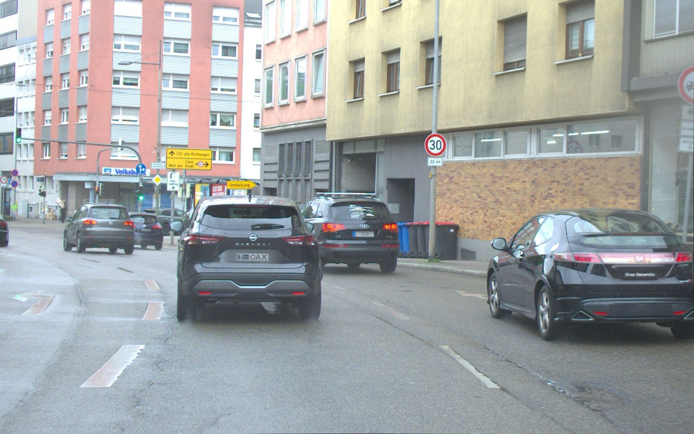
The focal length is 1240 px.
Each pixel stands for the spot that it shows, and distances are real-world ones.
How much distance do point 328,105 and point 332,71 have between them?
1576 millimetres

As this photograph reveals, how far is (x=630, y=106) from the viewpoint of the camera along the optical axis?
26337 millimetres

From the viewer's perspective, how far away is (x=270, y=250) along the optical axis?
14.8 m

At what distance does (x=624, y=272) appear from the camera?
41.8 feet

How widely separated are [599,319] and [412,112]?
2583 cm

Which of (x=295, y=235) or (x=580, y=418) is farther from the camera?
(x=295, y=235)

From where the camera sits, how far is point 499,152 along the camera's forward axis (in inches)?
1536

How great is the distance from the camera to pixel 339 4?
4614cm

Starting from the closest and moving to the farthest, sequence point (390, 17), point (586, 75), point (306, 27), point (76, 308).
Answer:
point (76, 308)
point (586, 75)
point (390, 17)
point (306, 27)

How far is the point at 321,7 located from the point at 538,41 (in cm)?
1948

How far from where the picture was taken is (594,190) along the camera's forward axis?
93.7ft

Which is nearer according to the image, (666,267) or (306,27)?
(666,267)

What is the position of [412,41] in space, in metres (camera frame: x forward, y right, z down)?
(38.35, 2.10, -5.28)

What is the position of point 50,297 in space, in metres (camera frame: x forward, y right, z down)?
(19.23, -4.57, 1.30)

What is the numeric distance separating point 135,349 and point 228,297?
7.26 feet

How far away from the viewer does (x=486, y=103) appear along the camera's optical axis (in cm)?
3315

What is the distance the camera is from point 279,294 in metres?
14.7

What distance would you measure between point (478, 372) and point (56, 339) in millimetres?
4977

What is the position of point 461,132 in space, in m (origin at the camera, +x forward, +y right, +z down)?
(35.79, 3.38, -2.31)

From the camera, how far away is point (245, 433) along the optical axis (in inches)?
322

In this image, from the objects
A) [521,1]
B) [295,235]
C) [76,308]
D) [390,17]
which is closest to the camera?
[295,235]

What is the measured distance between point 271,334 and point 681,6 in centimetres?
1437

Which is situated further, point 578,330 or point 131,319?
point 131,319
